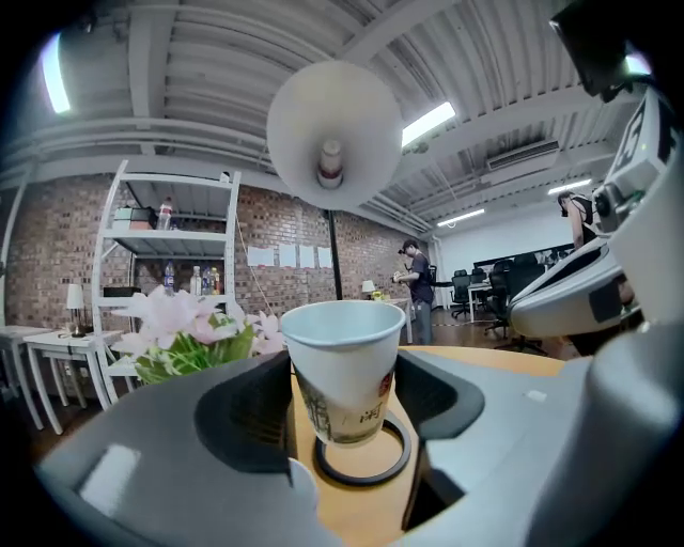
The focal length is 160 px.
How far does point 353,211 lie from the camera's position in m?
2.821

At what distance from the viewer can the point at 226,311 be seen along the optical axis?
1.342 m

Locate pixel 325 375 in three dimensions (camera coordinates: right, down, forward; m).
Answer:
(-0.008, 0.053, 0.075)

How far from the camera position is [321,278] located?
84.98 inches

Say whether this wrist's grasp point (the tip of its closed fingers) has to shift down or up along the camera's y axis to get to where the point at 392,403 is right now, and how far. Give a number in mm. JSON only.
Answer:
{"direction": "down", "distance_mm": 214}

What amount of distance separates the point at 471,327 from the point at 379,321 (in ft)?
11.759

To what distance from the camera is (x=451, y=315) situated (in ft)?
12.109

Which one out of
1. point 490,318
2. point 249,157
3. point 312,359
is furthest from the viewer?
point 490,318

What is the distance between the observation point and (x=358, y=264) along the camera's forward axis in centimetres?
269.6

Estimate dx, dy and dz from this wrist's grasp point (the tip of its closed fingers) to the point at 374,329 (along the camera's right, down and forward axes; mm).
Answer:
(18, -9, 13)

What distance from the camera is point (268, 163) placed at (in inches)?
62.91

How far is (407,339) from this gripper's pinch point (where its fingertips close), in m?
2.819

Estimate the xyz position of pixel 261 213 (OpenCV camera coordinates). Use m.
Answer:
(-0.953, -0.725, 1.733)

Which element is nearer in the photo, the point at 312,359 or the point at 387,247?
the point at 312,359

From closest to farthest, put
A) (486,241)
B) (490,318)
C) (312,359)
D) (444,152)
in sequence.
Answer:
(312,359) → (444,152) → (490,318) → (486,241)

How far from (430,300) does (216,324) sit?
2.161 metres

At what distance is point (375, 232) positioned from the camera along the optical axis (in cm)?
317.3

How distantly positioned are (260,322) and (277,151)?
214 millimetres

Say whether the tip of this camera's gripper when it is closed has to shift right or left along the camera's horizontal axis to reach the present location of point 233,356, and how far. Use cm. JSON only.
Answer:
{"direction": "left", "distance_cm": 13.2}

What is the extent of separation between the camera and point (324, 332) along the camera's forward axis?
0.399 feet

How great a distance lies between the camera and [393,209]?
10.374 feet

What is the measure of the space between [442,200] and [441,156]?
1.668 meters

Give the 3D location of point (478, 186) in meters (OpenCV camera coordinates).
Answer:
(2.762, -1.782, 2.453)

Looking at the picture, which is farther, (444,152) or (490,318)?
(490,318)

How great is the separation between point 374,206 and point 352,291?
66.01 inches

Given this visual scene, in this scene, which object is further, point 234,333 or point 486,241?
point 486,241

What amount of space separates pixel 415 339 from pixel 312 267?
82.59 inches
